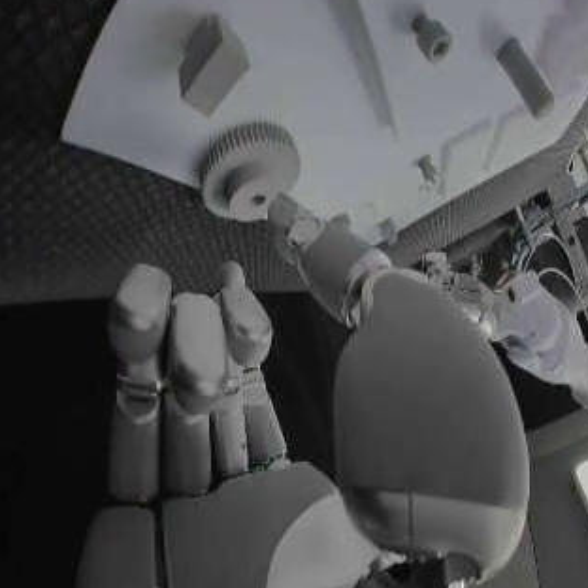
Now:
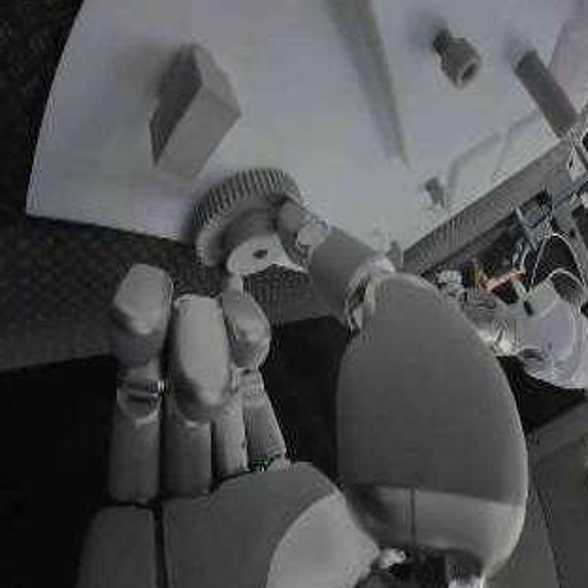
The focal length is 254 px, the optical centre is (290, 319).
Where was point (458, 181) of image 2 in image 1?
[450, 163]
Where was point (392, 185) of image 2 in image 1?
[385, 157]
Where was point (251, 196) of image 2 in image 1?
[255, 146]
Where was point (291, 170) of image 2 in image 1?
[291, 129]
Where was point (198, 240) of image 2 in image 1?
[206, 183]
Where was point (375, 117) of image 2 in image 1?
[366, 89]
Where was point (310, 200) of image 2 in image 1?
[307, 160]
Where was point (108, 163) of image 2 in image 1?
[137, 103]
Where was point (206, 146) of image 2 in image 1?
[222, 89]
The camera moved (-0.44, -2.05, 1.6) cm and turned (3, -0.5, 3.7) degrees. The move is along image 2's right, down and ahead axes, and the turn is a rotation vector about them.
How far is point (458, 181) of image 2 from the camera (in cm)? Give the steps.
Same point in image 1: (450, 163)
Lens distortion: too large to triangulate
Depth by eye ≈ 19.6 cm
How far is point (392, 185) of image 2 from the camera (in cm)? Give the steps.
Same point in image 1: (385, 157)
Lens distortion: too large to triangulate
Depth by eye ≈ 17.2 cm
